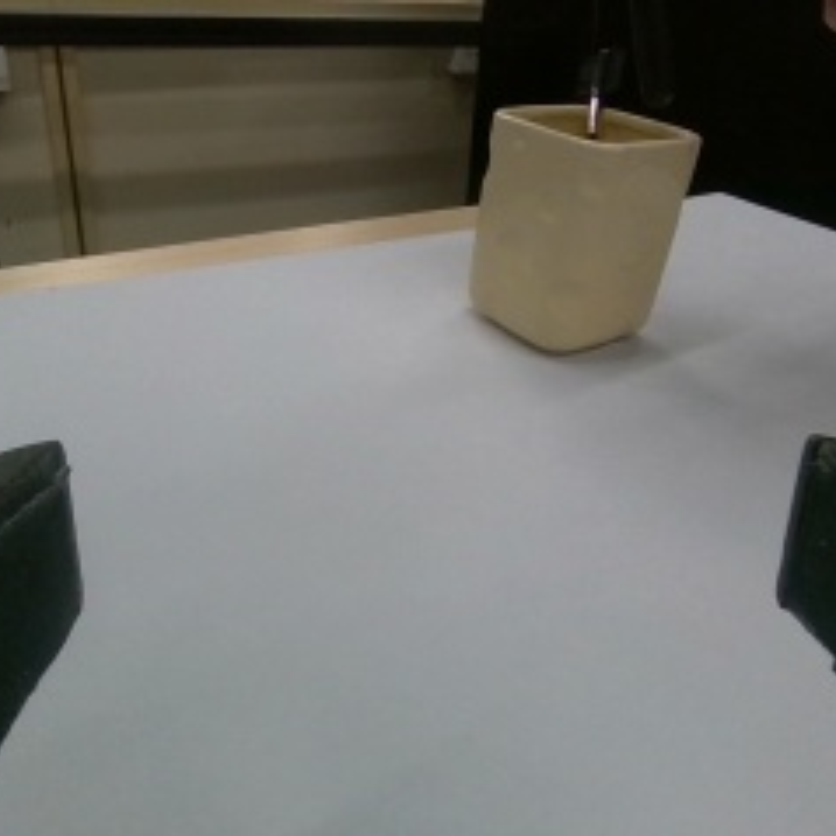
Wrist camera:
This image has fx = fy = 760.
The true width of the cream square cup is 99 mm.
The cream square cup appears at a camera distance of 353 mm.
